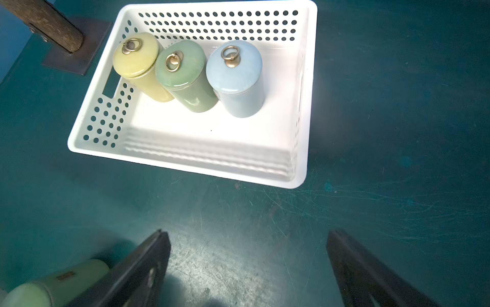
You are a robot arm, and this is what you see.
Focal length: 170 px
Input: Relative to the TCP, is the white basket at <256, 148> off to the right?
Output: yes
Input: Gripper needs to face the blue canister at <233, 68>. What's the shift across and up/down in millimeters? A rough figure will do. Digits only. Positive means left and down.
Output: [+17, -72]
Input: What distance is the white basket at <256, 148> from the camera at in millimeters? A rough figure will do. Digits only.
Output: 298
Input: Along the approach axis, how far is the blue canister at <233, 68> ahead of the jaws in millimeters? A rough figure will do. Digits only.
Output: 189
